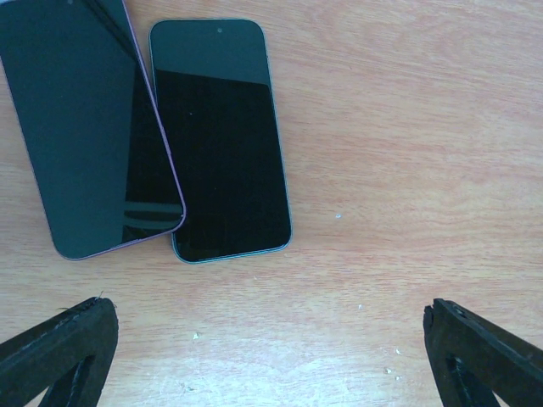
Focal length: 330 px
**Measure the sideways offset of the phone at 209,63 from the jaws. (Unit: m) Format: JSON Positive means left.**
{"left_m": 0.039}

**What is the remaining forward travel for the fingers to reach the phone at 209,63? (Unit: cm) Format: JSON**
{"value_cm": 14.6}

